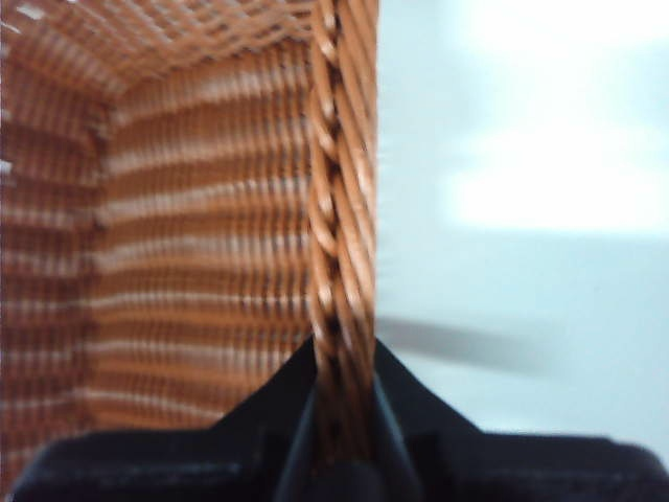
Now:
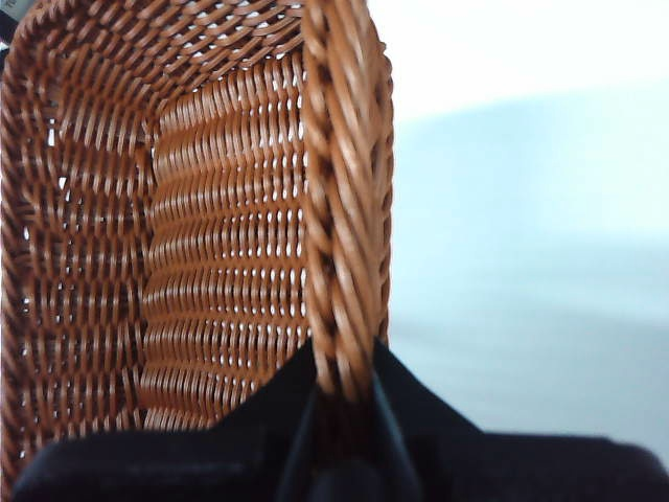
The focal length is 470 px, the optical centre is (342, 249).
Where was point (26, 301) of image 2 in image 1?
out of view
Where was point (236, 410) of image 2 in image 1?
on the gripper
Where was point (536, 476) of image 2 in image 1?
on the gripper
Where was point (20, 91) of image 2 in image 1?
out of view
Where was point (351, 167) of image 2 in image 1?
moved
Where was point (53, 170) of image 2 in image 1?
out of view
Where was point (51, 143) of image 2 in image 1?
out of view
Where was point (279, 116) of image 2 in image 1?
moved
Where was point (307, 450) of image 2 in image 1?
on the gripper
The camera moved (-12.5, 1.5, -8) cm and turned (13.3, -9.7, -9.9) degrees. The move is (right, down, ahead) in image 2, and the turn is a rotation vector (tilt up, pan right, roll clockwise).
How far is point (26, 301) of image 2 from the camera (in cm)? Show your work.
In image 1: out of view, so can't triangulate
Depth ≈ 21.8 cm
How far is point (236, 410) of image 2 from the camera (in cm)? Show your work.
In image 1: it moves with the camera, so can't triangulate
Depth ≈ 8.6 cm
